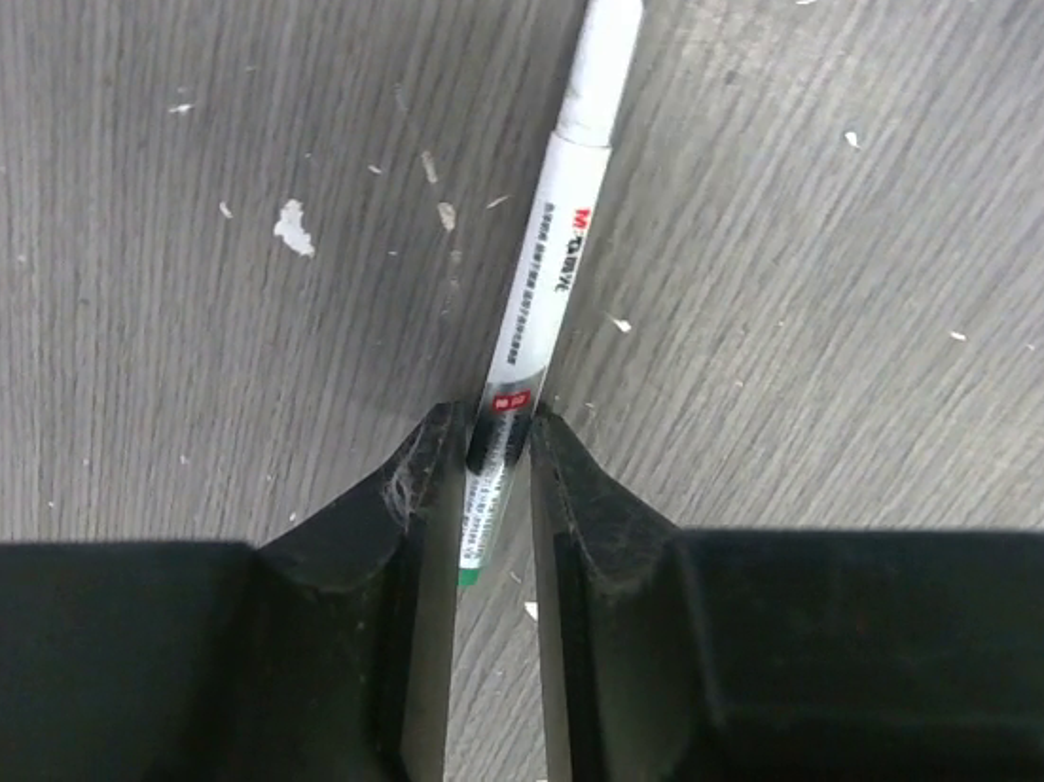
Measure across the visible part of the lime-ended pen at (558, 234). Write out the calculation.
Actual size ≈ 1.0 cm
Edge pixels: (527, 226), (584, 242)
Apparent size = √((584 - 527)² + (242 - 226)²) = 59 px
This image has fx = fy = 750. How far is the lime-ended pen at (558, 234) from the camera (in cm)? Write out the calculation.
Distance from the camera = focal length × actual size / apparent size = 750 × 1.0 / 59 = 12.7 cm
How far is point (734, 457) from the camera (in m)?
0.152
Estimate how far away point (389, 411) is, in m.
0.152
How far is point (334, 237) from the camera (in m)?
0.135
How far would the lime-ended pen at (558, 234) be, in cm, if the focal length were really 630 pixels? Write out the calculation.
Distance from the camera = focal length × actual size / apparent size = 630 × 1.0 / 59 = 10.7 cm
